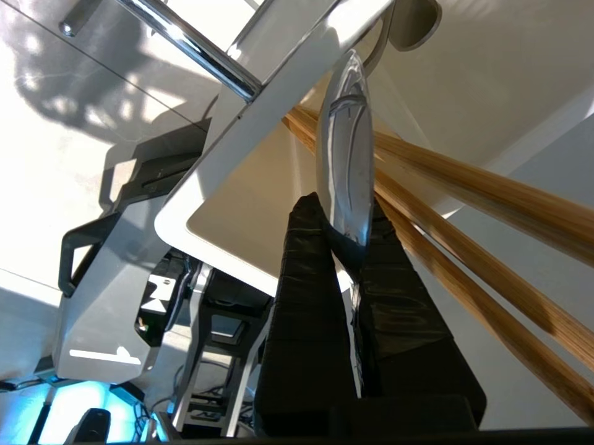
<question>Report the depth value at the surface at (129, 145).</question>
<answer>78.7 cm</answer>
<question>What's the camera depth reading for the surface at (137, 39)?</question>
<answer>65.2 cm</answer>
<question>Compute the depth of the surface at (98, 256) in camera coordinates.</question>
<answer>63.0 cm</answer>
